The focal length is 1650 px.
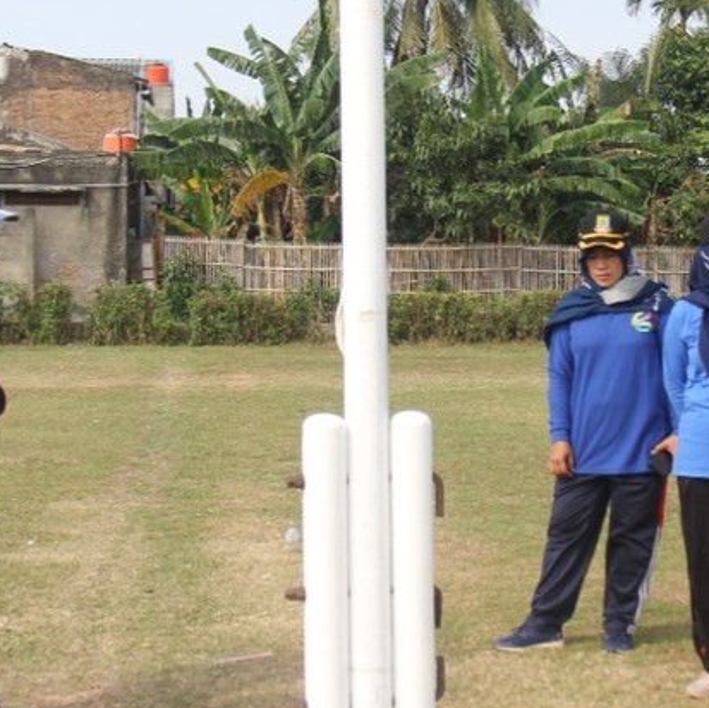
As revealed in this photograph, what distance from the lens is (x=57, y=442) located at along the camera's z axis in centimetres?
1432

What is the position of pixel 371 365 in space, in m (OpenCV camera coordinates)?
(0.05, 0.03, 4.60)

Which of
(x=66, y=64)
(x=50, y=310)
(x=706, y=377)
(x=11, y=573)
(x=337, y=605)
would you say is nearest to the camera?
(x=337, y=605)

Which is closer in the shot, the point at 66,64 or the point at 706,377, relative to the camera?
the point at 706,377

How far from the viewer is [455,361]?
78.4 ft

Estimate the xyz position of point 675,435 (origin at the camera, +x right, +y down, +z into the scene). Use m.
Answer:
(1.27, 0.32, 6.46)

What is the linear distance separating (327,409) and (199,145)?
512 inches

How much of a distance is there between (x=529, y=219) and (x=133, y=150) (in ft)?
24.3

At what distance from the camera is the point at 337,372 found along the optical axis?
21689 mm

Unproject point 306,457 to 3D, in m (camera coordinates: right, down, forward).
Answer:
(-0.13, 0.29, 4.56)

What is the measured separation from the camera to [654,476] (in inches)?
259

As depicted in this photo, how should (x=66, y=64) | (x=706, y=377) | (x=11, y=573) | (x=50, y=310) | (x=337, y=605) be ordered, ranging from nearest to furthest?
(x=337, y=605) → (x=706, y=377) → (x=11, y=573) → (x=50, y=310) → (x=66, y=64)

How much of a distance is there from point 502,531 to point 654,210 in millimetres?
22339

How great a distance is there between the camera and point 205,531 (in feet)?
32.0

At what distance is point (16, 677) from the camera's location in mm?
6492

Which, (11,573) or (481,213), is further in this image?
(481,213)

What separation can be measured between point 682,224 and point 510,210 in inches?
141

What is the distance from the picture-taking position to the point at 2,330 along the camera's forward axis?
27.0m

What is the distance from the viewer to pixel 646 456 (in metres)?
6.56

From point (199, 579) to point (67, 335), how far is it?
19.2m

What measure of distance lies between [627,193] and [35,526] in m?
21.1

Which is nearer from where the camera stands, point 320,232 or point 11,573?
point 11,573

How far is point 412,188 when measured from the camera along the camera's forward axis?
2964 cm
